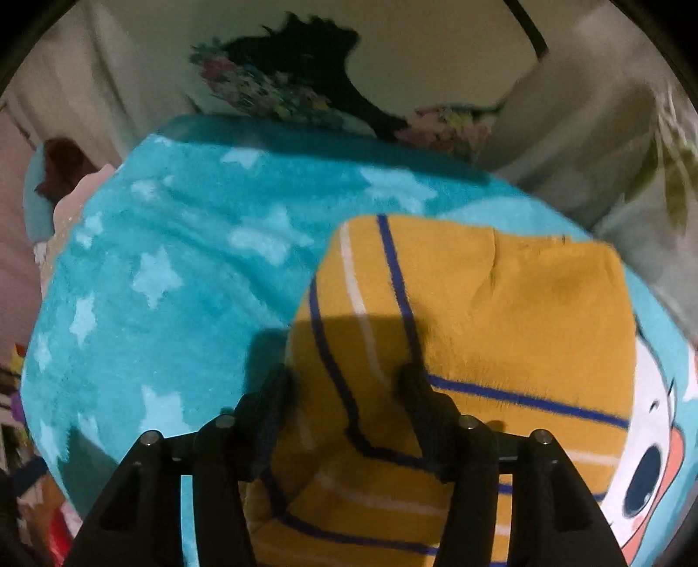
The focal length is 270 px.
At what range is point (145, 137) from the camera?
9.73 inches

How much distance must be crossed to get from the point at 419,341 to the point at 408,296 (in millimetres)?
20

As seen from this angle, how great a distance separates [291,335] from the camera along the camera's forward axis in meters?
0.12

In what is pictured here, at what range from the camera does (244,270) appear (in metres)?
0.16

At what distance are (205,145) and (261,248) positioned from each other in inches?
6.60

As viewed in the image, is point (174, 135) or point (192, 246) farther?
point (174, 135)

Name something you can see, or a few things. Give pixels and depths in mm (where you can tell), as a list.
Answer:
- cartoon-print fabric [655, 458]
- garment [502, 314]: 111 mm

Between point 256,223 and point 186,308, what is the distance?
78 millimetres

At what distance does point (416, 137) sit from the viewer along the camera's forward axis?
180mm

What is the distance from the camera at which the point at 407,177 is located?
0.622 feet

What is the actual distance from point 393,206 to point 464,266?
80 mm

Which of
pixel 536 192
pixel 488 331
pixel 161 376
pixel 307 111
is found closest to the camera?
pixel 488 331

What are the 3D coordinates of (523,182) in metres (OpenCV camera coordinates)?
(0.193, -0.127, 0.224)

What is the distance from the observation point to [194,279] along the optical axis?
6.55 inches

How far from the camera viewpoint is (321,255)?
0.17 meters

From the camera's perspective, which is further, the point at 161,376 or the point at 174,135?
the point at 174,135

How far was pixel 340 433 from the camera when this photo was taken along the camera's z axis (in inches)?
4.12

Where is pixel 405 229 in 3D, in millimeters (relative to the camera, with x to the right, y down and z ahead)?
(30, -36, 130)
